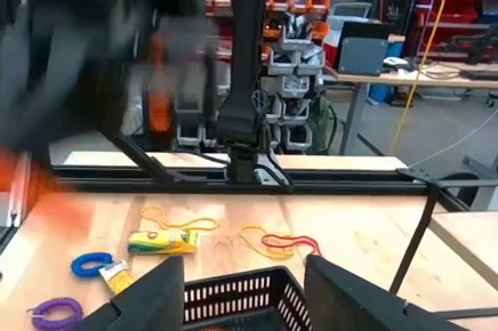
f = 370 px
Compared with the jaws, the black basket at (x=247, y=303) is off to the right.
In the wrist camera image, pointing straight at the black basket at (x=247, y=303) requires the gripper to move down.
Along the gripper's pointing direction, the black basket at (x=247, y=303) lies ahead of the fingertips by 0.26 m.
